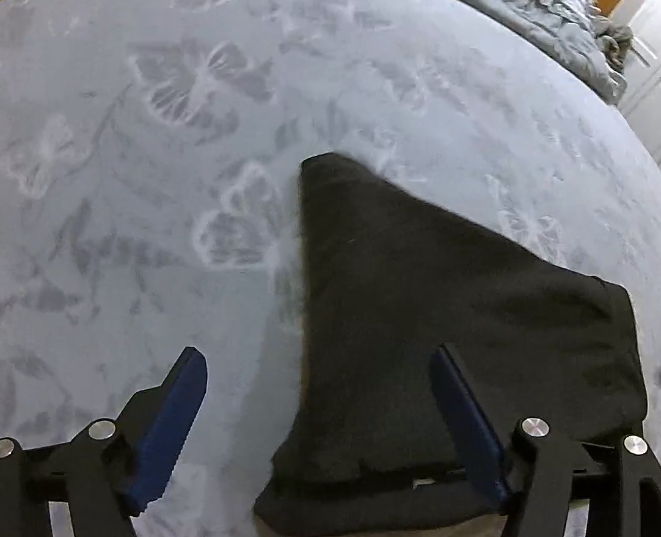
Question: which is deeper the spot at pixel (x=115, y=112) or the spot at pixel (x=401, y=38)
[1] the spot at pixel (x=115, y=112) [2] the spot at pixel (x=401, y=38)
Answer: 2

Question: Please tell me the depth of the spot at pixel (x=204, y=220) as seen from the camera.
[1] 141 mm [2] 221 mm [3] 346 mm
Answer: 2

Question: Compare the depth of the spot at pixel (x=181, y=210) and the spot at pixel (x=450, y=148). Which is farther?
[1] the spot at pixel (x=450, y=148) [2] the spot at pixel (x=181, y=210)
Answer: 1

Question: What's the distance from my viewpoint to the spot at pixel (x=197, y=162)?
[1] 239 mm [2] 113 mm
Answer: 1

Question: How much distance separates the camera from the spot at pixel (x=136, y=188)?
[1] 212 mm [2] 126 mm
Answer: 1

Question: How long would a straight line from the spot at pixel (x=181, y=210) to the spot at pixel (x=136, y=188) be?
[1] 20 mm [2] 61 mm [3] 35 mm [4] 107 mm
Answer: 3

Question: distance from the spot at pixel (x=450, y=148) to the spot at pixel (x=197, y=162)?
[1] 139 mm [2] 254 mm
Answer: 2

Question: Tell me how far it is between the spot at pixel (x=204, y=220) and the spot at pixel (x=401, y=38).
[1] 453 mm [2] 786 mm
Answer: 1

